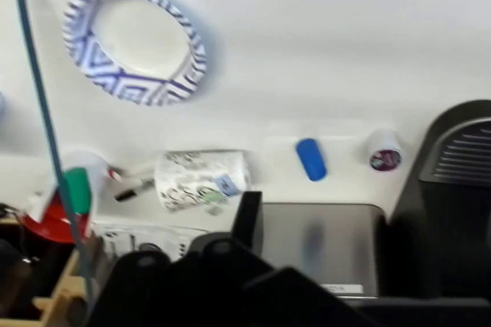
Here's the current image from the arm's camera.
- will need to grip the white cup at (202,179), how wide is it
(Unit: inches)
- Just about 3.0 inches.
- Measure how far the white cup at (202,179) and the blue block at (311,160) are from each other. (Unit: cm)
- ~14.9 centimeters
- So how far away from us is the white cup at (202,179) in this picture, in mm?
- That's 560 millimeters.
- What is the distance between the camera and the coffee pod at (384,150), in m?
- 0.531 meters, roughly.
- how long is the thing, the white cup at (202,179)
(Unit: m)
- I'd put the white cup at (202,179) at 0.127 meters.
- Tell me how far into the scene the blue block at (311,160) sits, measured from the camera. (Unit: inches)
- It's about 22.6 inches away.
